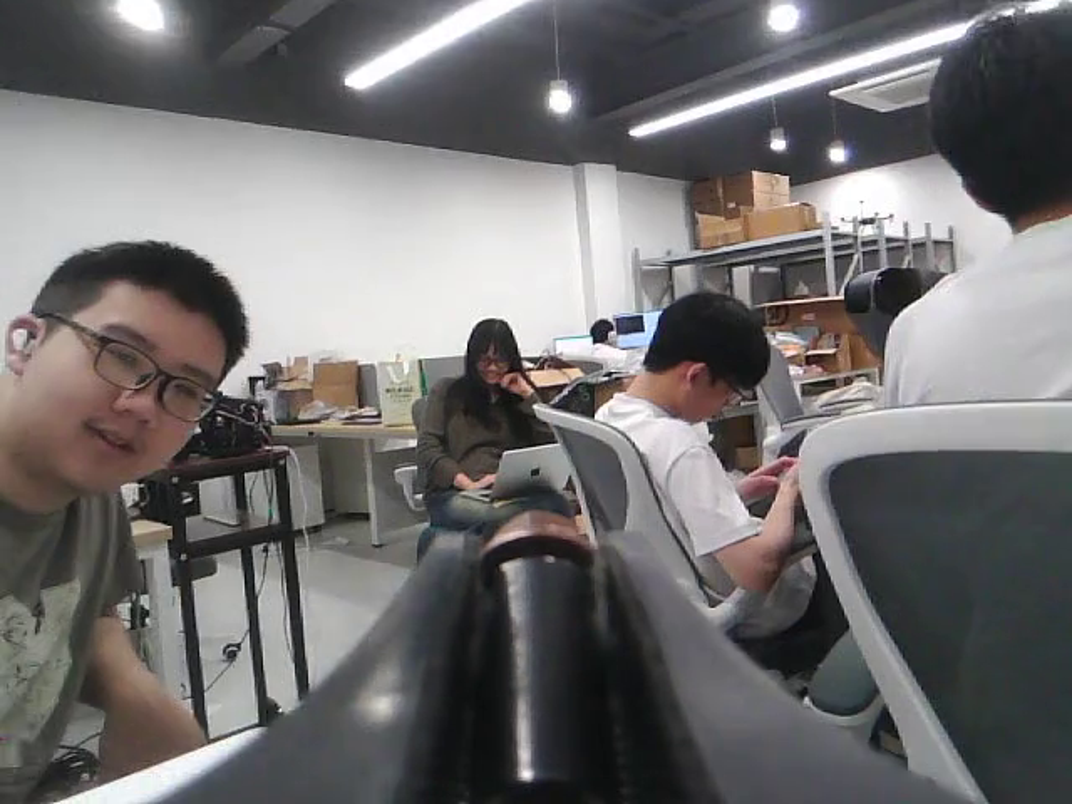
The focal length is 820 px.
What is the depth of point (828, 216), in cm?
703.7
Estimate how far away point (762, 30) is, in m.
6.066
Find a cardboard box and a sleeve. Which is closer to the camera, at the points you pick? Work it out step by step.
Cardboard box: at (791, 218), depth ≈ 689.3 cm
Sleeve: at (716, 520), depth ≈ 158.7 cm
Depths: 158.7 < 689.3
Closer to the camera: sleeve
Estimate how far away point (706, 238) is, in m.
7.197
